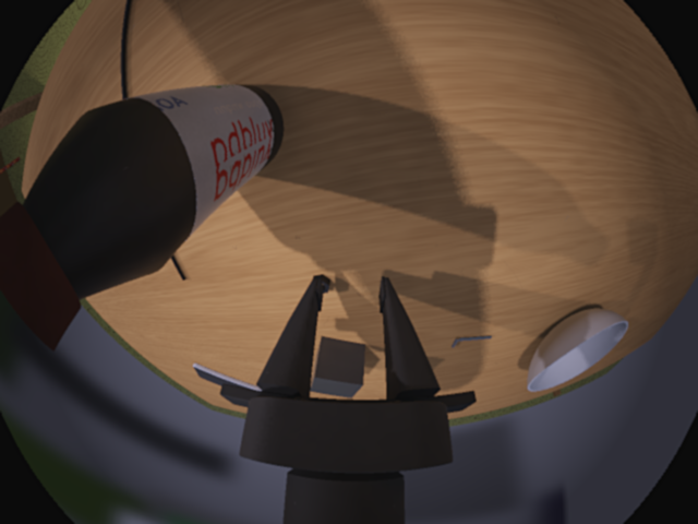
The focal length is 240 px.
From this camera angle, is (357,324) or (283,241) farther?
(357,324)

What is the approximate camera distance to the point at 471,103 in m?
0.086

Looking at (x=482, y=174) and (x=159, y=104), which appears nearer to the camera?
(x=159, y=104)

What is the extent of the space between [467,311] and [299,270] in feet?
0.465

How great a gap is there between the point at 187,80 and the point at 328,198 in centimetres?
11.2

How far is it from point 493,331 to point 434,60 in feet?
0.754

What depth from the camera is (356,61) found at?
3.15 inches

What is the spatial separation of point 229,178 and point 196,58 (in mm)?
93

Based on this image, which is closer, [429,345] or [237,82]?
[237,82]

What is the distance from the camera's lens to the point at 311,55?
0.078 m

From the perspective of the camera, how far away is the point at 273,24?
6.6 cm

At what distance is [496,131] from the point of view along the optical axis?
0.092 metres

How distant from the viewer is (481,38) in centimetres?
6.2

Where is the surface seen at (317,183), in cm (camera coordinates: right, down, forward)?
(-1.7, -4.2, 12.2)

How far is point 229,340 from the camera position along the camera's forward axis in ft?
0.811

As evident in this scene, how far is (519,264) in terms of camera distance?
145 millimetres

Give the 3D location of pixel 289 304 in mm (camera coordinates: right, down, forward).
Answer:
(-49, 35, 189)
